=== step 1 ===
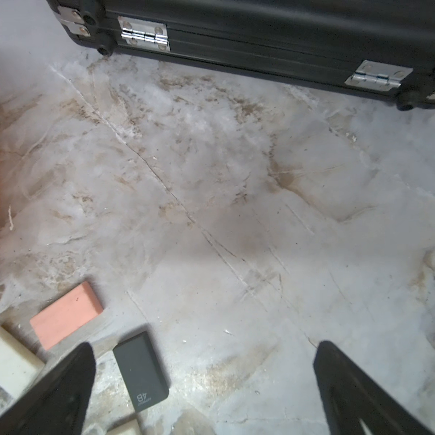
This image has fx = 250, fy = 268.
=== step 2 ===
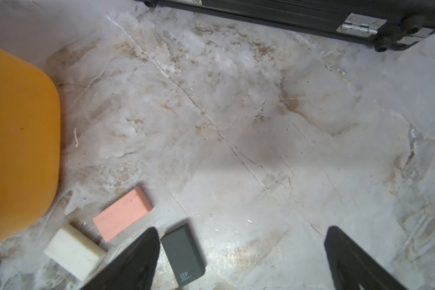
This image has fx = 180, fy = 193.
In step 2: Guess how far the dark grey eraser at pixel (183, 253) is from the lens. About 0.165 meters.
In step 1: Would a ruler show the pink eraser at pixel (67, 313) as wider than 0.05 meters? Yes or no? No.
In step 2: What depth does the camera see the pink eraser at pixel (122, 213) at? About 0.166 meters.
